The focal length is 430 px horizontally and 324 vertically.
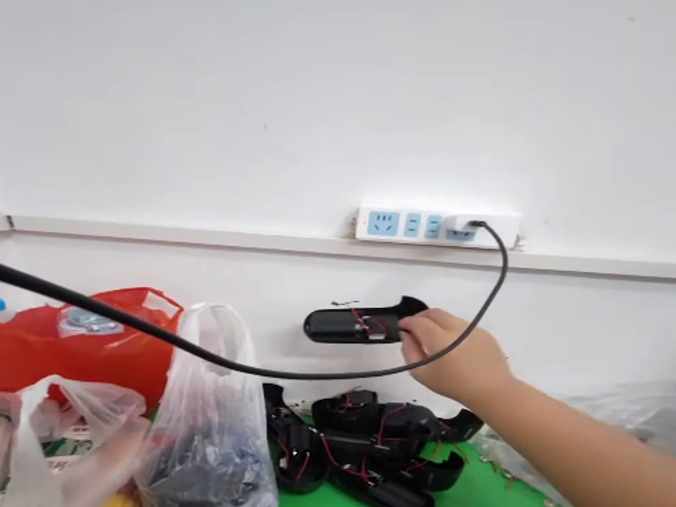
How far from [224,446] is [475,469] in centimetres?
33.3

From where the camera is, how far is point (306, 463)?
0.46 m

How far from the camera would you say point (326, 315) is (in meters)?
0.48

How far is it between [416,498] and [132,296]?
18.75 inches

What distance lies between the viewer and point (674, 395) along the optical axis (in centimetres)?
51.2

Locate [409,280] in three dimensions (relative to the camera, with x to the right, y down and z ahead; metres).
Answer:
(0.092, 0.048, 0.557)

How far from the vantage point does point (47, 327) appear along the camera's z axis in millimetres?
476

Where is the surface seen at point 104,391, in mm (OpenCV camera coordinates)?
(-205, 159, 351)

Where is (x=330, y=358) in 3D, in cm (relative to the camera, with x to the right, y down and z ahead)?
(-1.1, 20.3, 60.4)

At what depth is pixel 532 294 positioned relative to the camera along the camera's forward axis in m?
0.61

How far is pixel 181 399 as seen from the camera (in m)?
0.38

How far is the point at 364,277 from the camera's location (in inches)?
22.32

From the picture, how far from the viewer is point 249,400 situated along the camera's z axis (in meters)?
0.39

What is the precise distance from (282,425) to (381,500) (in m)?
0.19

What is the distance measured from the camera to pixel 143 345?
0.46 m
